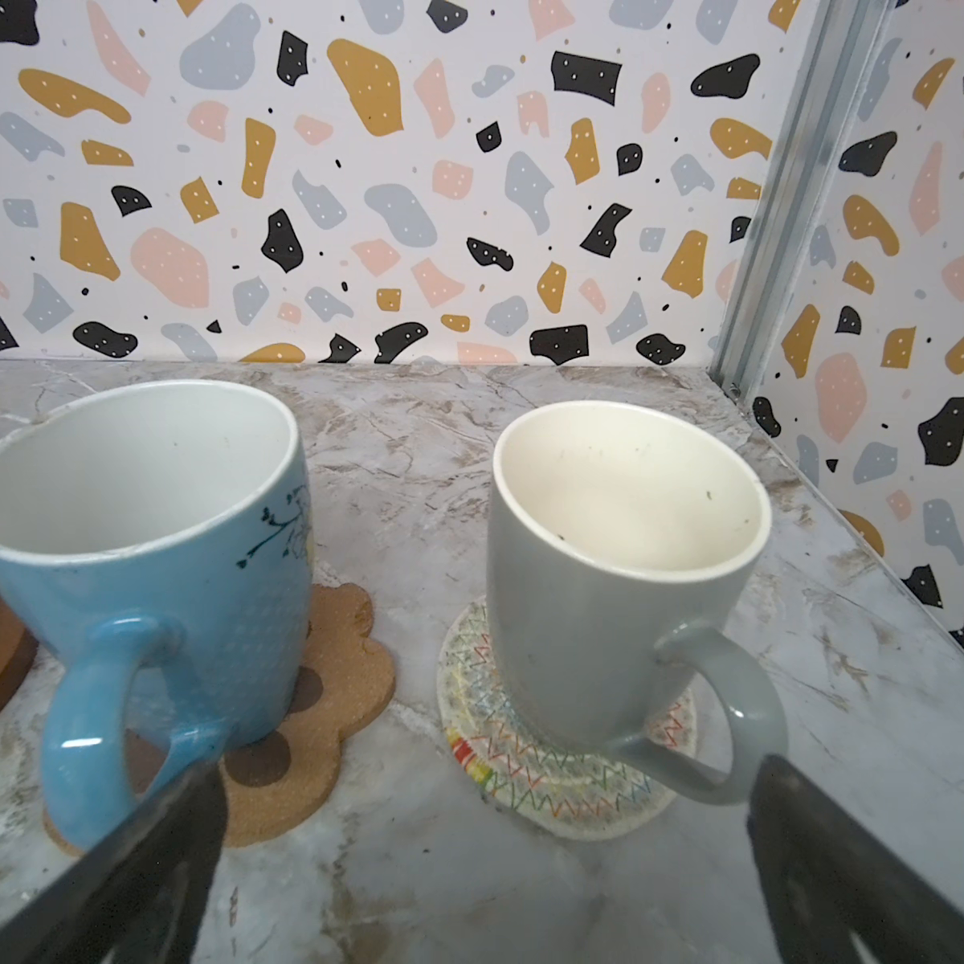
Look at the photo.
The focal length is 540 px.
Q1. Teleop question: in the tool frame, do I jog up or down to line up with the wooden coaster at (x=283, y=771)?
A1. You'd move down.

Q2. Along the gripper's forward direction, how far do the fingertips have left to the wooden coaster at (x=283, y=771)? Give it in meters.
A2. Around 0.064 meters forward.

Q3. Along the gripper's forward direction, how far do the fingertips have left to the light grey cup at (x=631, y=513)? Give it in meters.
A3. Around 0.115 meters forward.

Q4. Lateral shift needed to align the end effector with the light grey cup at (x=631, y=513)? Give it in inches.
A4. 2.2 inches to the right, roughly.

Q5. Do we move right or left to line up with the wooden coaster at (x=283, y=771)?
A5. That's left.

